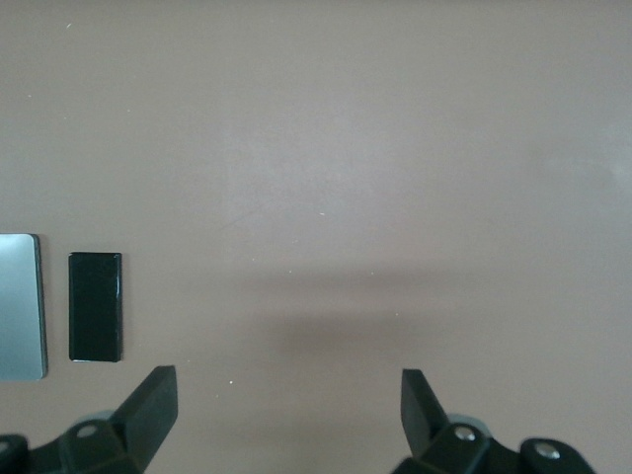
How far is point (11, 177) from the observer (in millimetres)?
538

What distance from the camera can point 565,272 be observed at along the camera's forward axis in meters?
0.54

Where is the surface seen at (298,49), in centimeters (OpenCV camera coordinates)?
(-2.7, -26.0, 52.3)

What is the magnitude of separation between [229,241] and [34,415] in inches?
15.47

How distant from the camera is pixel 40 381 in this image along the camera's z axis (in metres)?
0.56

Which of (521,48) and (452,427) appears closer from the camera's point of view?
(452,427)

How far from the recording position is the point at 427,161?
532mm

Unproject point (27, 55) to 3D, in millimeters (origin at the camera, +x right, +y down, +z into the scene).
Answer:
(-405, -254, 527)

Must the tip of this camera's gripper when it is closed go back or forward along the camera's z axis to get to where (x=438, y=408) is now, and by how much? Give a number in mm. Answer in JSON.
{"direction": "back", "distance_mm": 45}

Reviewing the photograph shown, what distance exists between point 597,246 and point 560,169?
123 mm

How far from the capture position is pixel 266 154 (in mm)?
533

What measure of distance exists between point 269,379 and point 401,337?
20.1cm

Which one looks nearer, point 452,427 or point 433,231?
point 452,427

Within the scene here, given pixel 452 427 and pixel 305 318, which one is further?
pixel 305 318

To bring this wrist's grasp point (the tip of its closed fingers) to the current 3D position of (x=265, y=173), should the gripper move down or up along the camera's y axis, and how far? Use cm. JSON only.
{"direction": "up", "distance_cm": 15.1}

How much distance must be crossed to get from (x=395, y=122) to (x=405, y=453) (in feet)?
1.57

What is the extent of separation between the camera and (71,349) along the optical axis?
548 mm

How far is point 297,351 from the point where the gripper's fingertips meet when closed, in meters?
0.40

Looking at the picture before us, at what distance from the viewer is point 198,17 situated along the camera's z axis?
1.710 ft

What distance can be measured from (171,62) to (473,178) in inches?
17.71

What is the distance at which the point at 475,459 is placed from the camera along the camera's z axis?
95mm

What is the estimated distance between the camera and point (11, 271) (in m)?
0.54

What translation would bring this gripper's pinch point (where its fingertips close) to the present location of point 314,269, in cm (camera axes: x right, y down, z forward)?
(0.5, -1.6, 37.9)

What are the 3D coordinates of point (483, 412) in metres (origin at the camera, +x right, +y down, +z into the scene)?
(0.241, 0.254, 0.555)

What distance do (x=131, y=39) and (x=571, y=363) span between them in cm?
77.5
